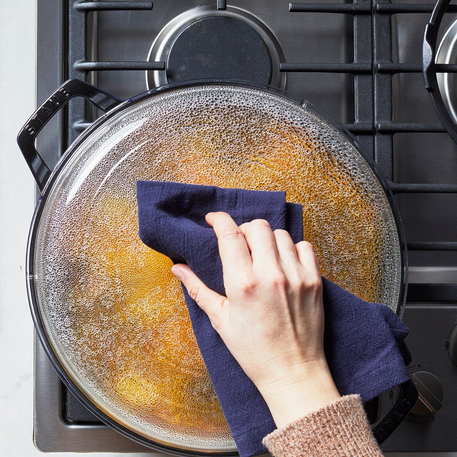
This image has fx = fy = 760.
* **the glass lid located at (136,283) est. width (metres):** 0.291
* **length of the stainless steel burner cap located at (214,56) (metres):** 0.119
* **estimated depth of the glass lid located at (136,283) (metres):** 0.603
